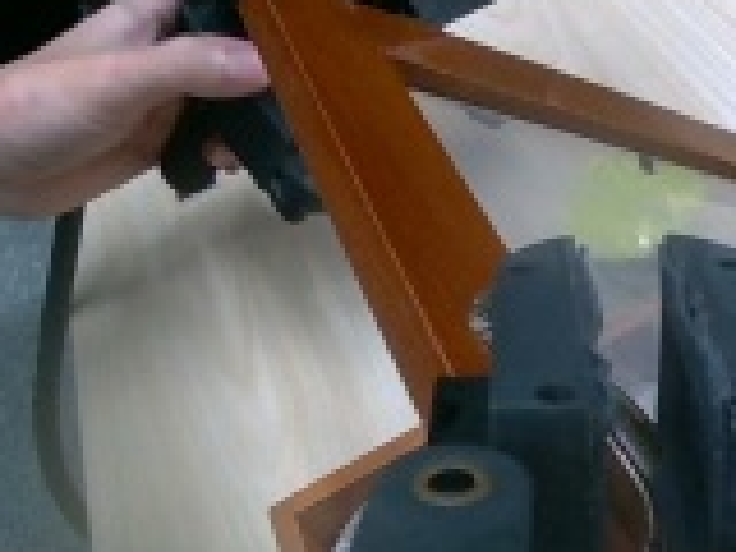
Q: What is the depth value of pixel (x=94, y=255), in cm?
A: 50.8 centimeters
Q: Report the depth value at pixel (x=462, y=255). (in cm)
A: 15.9 centimeters
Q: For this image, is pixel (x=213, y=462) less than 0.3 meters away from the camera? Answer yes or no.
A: No
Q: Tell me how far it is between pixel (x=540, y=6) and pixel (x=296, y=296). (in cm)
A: 20.1 centimeters
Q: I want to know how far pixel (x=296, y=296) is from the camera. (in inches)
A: 17.1 inches
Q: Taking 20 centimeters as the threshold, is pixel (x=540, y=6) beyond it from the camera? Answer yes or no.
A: Yes
